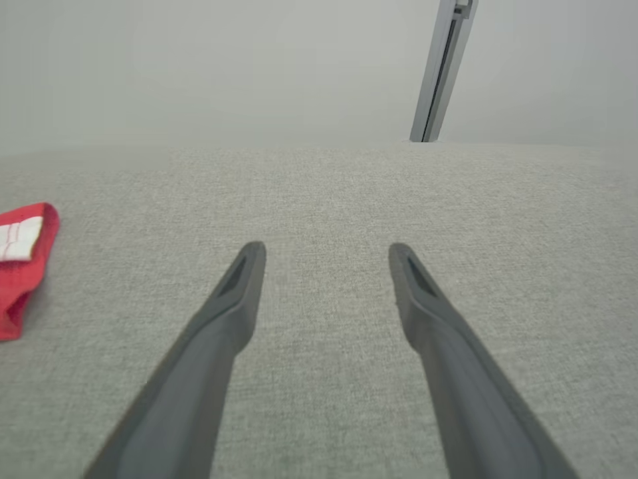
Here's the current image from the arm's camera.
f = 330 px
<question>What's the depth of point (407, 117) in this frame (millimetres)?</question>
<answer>Somewhere near 651 mm.</answer>
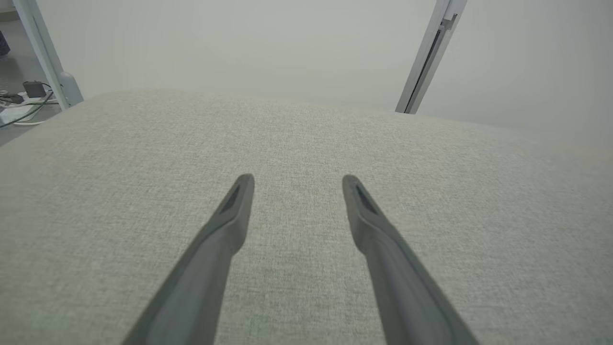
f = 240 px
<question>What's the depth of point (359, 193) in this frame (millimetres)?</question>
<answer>Somewhere near 92 mm.</answer>
